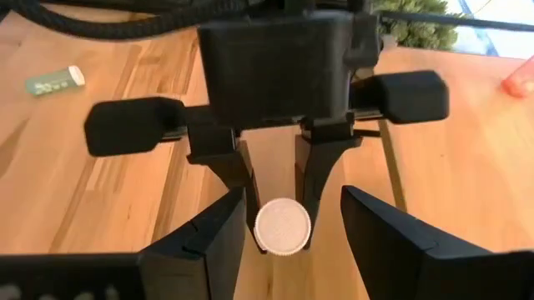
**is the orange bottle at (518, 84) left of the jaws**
no

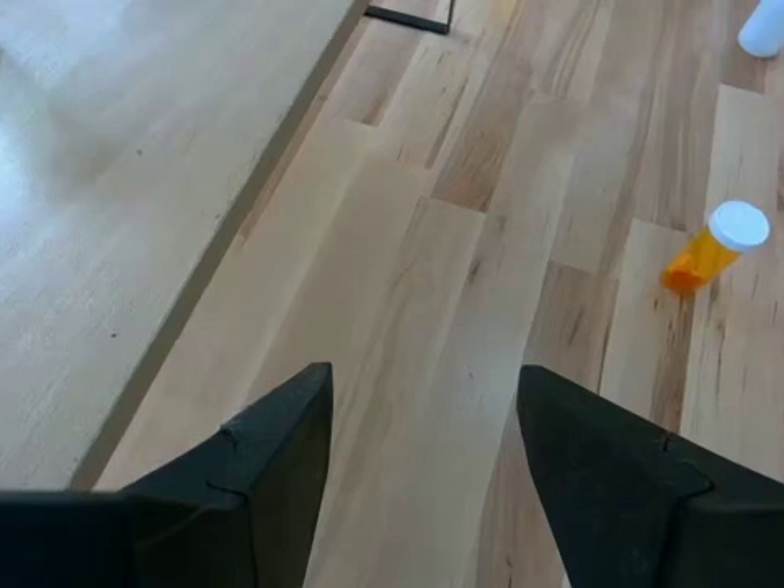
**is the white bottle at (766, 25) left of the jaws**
no

